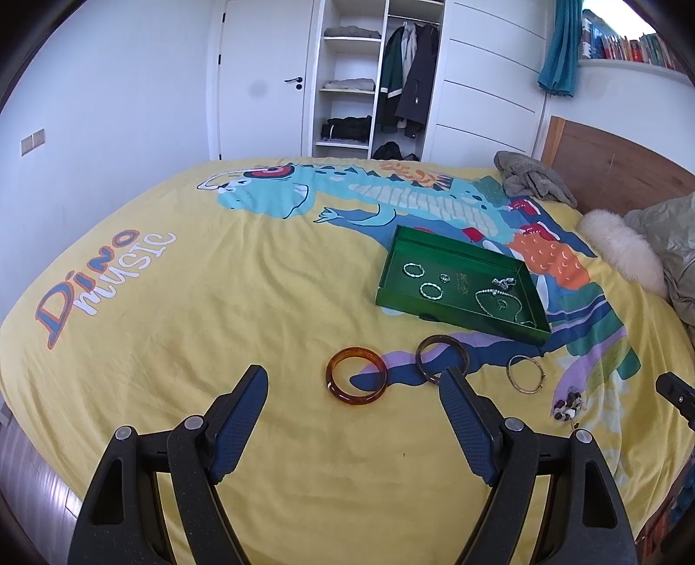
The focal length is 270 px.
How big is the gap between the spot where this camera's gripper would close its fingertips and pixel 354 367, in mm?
207

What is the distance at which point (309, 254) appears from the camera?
487 millimetres

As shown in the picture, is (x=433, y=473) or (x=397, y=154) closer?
(x=433, y=473)

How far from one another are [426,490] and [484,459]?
0.215 metres

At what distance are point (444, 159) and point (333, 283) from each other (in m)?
1.449

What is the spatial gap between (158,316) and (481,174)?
1333mm

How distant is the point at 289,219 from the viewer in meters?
0.585

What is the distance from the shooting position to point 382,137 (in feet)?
5.353

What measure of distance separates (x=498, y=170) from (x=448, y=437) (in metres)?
1.252

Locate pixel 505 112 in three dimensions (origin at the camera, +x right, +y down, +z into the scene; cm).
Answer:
(93.5, -113.1, 116.0)

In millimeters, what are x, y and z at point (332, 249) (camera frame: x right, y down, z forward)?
(-40, -89, 506)

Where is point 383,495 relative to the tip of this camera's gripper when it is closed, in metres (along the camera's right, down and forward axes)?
(0.030, 0.164, 0.081)

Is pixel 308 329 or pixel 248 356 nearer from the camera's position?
pixel 248 356

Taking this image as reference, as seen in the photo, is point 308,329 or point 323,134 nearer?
point 308,329

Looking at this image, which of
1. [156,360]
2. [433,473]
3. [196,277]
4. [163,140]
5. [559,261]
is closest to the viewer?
[433,473]

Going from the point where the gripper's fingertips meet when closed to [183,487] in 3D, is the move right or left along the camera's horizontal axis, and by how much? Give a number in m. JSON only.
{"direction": "left", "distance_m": 0.042}

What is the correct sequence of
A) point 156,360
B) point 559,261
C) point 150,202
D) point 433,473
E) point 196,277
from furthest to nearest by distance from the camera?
point 150,202
point 559,261
point 196,277
point 156,360
point 433,473

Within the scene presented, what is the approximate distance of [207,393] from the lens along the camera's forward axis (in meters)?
0.263

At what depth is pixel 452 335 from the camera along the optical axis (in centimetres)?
36.9

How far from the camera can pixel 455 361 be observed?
335 millimetres

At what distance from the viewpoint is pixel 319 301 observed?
0.401 metres

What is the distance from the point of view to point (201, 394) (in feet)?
0.852

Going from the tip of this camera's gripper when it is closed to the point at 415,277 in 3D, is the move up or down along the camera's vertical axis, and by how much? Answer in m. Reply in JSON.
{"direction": "up", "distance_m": 0.068}

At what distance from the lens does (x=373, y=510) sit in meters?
0.199

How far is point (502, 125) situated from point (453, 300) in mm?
1534

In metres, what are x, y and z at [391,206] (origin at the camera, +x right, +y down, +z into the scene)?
(0.102, -0.243, 0.688)

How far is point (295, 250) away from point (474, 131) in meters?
1.494
